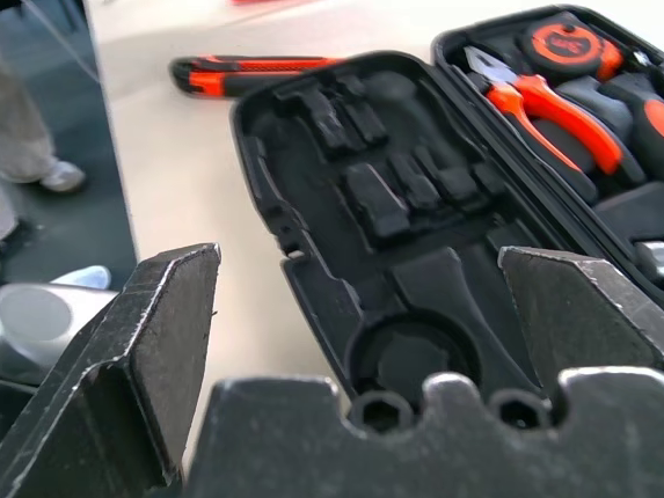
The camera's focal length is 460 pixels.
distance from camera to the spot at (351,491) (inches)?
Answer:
I'd estimate 1.6in.
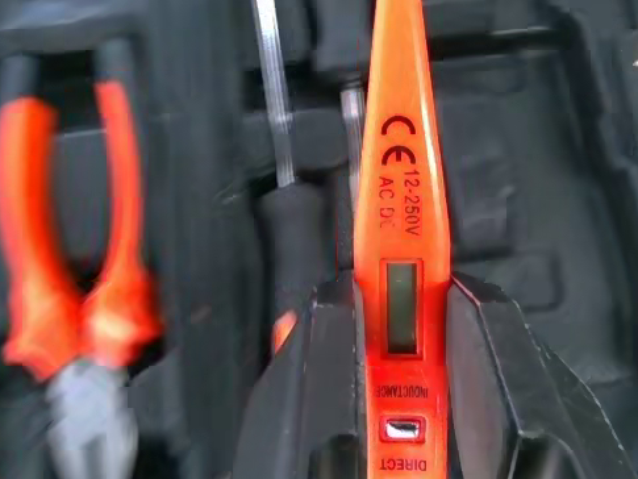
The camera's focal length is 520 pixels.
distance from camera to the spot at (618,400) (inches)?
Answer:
I'd estimate 5.8in.
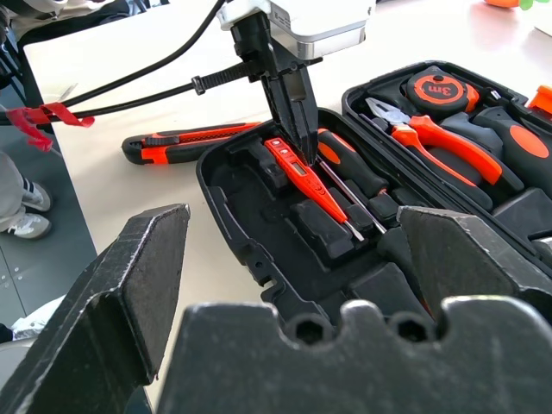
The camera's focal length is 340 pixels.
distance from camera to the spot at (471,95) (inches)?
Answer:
I'd estimate 11.6in.
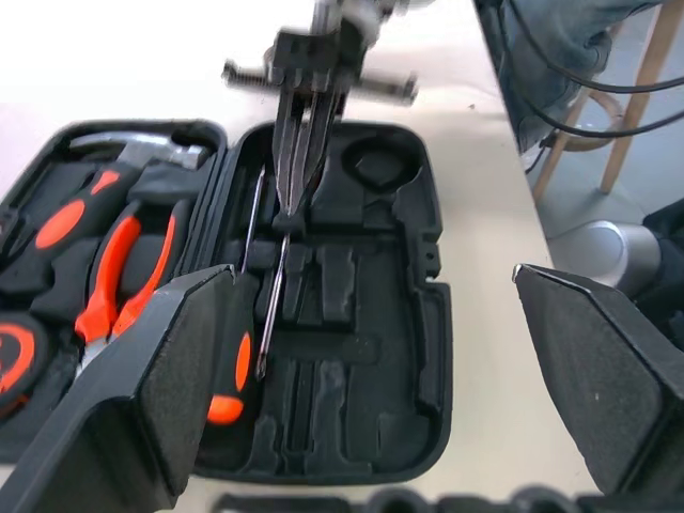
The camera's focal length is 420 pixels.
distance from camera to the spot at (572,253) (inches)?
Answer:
I'd estimate 17.3in.
